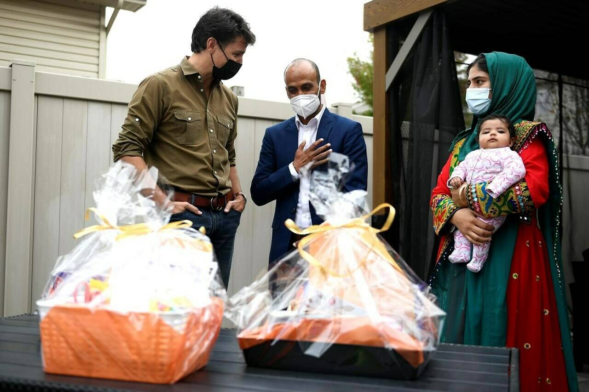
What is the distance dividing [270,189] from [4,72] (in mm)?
1513

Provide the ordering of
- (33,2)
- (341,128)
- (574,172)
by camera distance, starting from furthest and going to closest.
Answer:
(33,2), (574,172), (341,128)

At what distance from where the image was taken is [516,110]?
7.89ft

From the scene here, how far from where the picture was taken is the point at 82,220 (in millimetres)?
3115

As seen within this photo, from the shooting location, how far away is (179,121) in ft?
8.16

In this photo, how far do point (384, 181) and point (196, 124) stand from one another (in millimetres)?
1448

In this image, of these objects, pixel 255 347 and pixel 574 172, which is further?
pixel 574 172

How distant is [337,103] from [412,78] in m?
0.58

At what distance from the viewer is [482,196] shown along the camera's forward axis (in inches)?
87.8

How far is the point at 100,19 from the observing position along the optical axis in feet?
26.7

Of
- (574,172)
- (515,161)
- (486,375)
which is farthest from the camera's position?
(574,172)

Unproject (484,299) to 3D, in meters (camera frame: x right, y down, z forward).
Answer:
(0.79, 0.43, 2.31)

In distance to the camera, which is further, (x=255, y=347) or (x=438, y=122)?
(x=438, y=122)

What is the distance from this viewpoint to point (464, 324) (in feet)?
7.79

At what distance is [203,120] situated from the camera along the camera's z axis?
2564mm

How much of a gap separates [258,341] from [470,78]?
1866 mm

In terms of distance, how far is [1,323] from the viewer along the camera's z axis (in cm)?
148

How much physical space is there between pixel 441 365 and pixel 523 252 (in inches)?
51.8

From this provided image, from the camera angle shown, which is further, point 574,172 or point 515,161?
point 574,172

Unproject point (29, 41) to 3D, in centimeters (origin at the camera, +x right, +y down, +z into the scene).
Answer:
(-366, -214, 768)

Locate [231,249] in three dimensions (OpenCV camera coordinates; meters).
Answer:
(-0.31, 0.26, 2.71)

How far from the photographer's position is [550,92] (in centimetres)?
505

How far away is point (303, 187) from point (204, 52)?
794 mm
